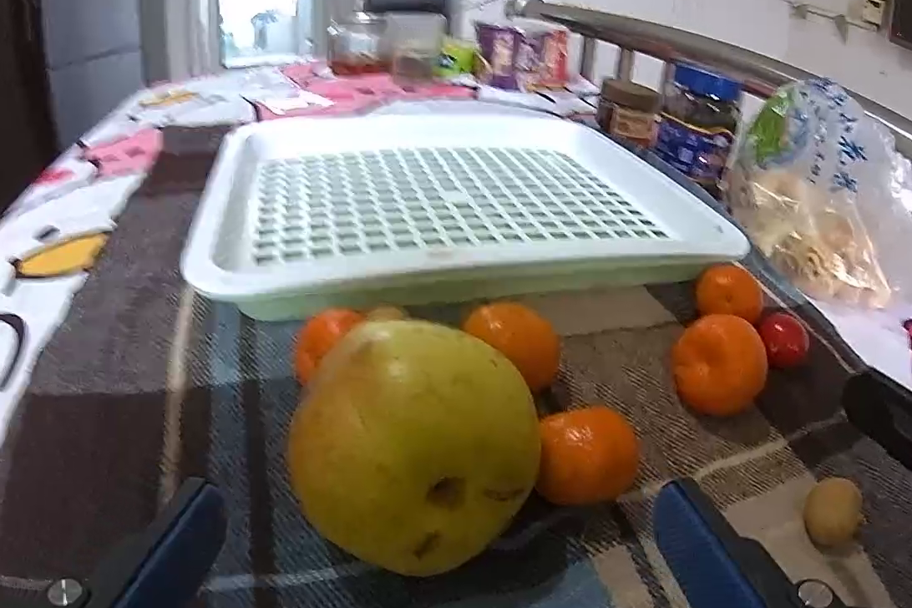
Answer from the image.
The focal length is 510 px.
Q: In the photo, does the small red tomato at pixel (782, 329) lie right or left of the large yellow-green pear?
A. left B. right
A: B
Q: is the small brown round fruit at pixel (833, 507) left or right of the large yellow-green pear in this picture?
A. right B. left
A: A
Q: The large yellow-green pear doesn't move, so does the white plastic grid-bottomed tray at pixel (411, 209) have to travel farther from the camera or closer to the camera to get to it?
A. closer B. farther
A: A
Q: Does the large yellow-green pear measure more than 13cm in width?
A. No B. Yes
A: A
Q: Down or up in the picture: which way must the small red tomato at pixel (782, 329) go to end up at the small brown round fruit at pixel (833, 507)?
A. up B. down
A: B
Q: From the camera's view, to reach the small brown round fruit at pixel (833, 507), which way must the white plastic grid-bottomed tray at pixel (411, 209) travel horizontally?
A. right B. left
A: A
